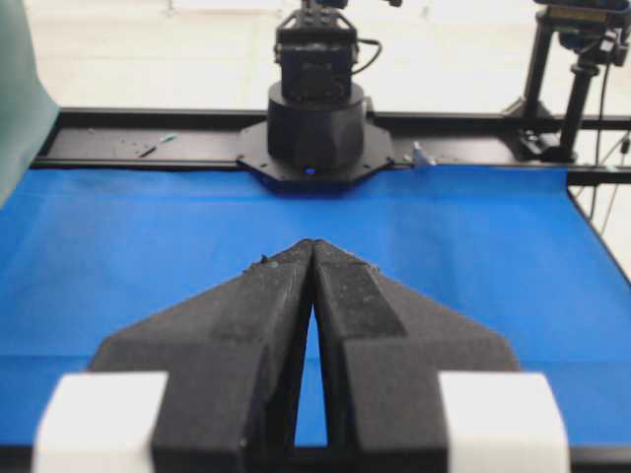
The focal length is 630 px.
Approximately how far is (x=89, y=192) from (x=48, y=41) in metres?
2.919

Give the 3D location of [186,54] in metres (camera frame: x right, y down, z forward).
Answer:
(-0.586, -0.888, 3.129)

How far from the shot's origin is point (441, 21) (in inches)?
141.62

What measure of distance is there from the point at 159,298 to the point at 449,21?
3418 mm

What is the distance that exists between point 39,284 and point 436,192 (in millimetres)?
443

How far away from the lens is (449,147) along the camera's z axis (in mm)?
853

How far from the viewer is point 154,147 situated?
2.754ft

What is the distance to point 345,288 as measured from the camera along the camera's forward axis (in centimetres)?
12.0

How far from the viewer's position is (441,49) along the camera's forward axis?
124.84 inches

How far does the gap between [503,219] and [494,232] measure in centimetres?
3.1

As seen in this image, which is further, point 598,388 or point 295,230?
point 295,230

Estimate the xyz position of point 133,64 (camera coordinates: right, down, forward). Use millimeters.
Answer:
(-815, -802, 2990)

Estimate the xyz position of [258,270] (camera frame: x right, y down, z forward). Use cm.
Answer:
(-1.0, 0.8, 13.2)

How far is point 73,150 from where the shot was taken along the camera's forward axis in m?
0.830

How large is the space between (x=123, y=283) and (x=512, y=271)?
0.378 metres

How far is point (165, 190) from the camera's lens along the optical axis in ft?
2.411

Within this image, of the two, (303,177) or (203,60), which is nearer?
(303,177)

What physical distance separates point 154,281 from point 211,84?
7.601ft

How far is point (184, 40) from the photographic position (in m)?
3.301

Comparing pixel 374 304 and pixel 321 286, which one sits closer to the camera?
pixel 374 304

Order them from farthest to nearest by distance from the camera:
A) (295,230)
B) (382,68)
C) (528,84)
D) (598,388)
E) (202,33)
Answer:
1. (202,33)
2. (382,68)
3. (528,84)
4. (295,230)
5. (598,388)

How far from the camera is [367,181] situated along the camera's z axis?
2.441 feet

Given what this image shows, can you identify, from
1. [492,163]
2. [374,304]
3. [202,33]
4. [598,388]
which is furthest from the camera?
[202,33]
